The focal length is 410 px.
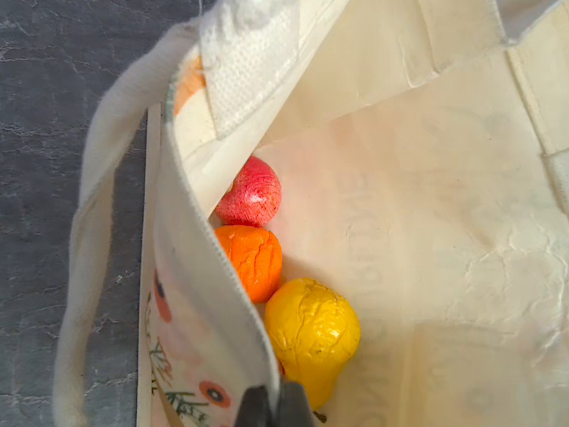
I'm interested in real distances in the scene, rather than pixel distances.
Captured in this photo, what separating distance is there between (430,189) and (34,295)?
29.3 cm

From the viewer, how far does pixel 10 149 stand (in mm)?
302

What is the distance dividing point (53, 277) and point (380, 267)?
25.0 cm

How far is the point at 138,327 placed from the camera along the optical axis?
0.322m

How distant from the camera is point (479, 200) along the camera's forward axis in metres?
0.273

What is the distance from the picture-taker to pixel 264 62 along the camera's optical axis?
0.350 feet

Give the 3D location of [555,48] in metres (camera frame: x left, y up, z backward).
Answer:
(-0.128, 0.074, -0.196)

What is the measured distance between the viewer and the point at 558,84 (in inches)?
8.13

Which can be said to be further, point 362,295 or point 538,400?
point 362,295

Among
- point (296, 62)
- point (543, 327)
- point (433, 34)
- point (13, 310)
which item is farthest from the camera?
point (13, 310)

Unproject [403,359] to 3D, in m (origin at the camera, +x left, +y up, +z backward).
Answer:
(-0.086, -0.098, -0.314)

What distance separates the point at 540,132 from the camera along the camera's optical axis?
0.225 m

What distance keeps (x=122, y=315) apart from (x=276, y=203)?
150mm

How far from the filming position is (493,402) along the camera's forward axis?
10.56 inches

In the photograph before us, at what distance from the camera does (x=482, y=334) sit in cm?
28.7

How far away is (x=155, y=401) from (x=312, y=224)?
18.0cm

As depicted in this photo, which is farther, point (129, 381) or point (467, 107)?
point (129, 381)

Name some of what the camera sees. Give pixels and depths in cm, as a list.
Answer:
- pear [311,334]: 28.5 cm
